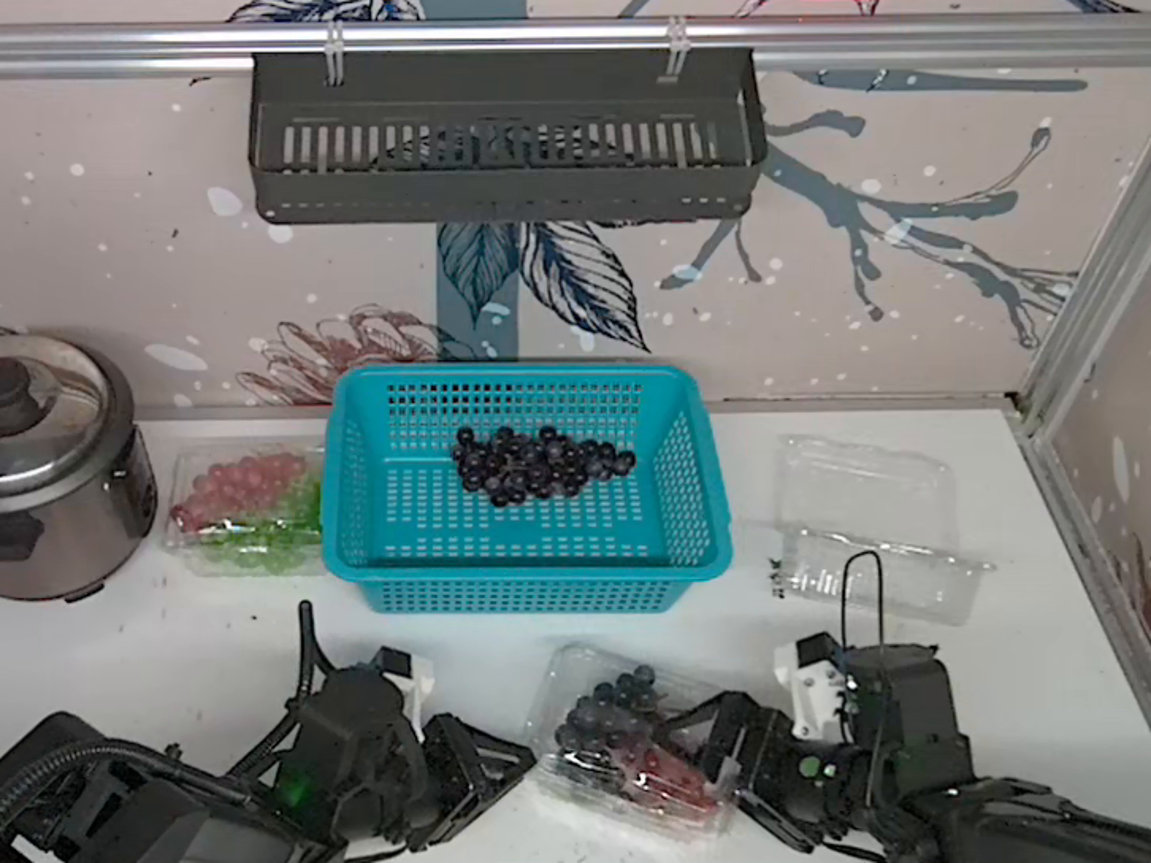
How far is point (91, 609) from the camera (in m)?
1.08
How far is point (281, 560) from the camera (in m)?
1.08
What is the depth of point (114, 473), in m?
1.01
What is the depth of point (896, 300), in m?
1.19
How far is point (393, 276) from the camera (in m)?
1.16
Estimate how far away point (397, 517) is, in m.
1.15
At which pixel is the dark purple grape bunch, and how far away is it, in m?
(508, 465), 1.146 m
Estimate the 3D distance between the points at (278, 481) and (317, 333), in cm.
19.7
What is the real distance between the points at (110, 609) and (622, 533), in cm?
49.7
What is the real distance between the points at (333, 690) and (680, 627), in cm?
41.7
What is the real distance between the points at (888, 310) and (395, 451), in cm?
53.1
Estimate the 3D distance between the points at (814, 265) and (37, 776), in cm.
94.0
